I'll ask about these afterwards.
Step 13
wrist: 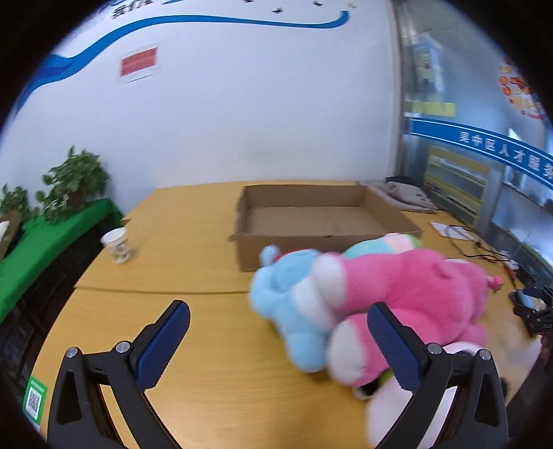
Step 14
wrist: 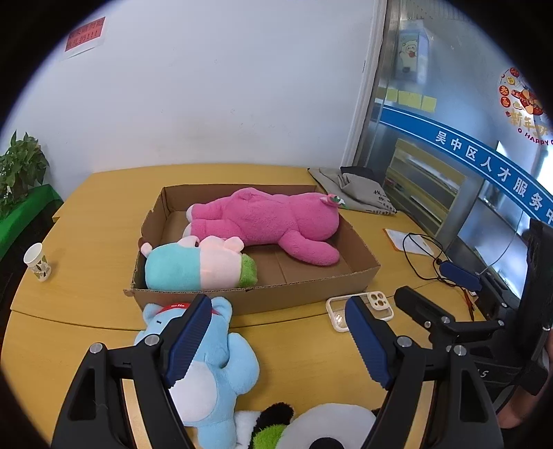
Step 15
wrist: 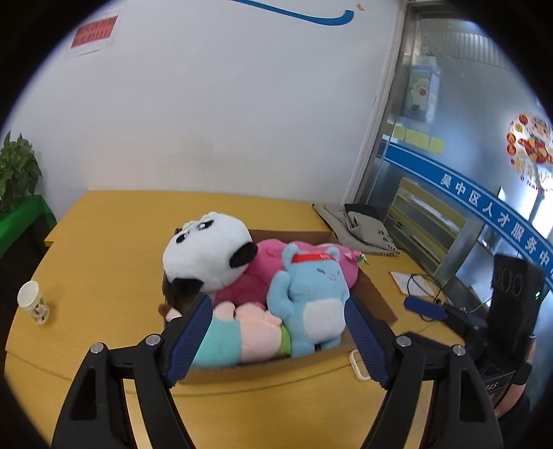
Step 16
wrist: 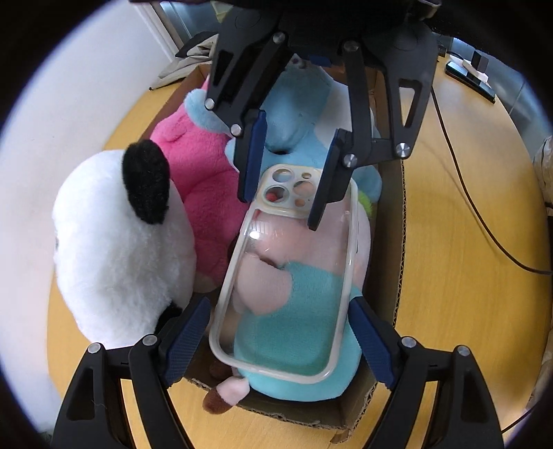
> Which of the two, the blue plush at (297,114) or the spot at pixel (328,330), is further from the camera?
the blue plush at (297,114)
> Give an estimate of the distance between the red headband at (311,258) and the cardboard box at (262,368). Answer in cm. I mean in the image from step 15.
approx. 18.9 cm
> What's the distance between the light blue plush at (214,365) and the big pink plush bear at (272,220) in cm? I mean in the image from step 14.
approx. 29.1 cm
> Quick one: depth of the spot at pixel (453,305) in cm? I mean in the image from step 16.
approx. 17.5 cm
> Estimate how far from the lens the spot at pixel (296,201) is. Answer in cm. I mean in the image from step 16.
approx. 15.5 cm
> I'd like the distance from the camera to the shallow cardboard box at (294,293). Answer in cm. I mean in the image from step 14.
approx. 32.5 cm
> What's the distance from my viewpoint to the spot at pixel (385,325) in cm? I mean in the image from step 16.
approx. 8.1 cm
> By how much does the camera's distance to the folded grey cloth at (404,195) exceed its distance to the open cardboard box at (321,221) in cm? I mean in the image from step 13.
approx. 17.4 cm
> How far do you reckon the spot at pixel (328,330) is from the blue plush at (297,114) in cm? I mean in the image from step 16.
approx. 16.1 cm
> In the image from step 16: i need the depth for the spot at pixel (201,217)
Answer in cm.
approx. 20.6 cm
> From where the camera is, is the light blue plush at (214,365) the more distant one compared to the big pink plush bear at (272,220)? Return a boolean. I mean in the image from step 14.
false
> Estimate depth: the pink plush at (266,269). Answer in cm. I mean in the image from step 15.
approx. 40.1 cm
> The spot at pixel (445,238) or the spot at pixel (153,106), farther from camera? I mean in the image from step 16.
the spot at pixel (153,106)
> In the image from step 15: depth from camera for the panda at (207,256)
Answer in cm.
approx. 28.6 cm
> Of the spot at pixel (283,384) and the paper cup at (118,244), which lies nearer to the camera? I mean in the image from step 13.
the spot at pixel (283,384)
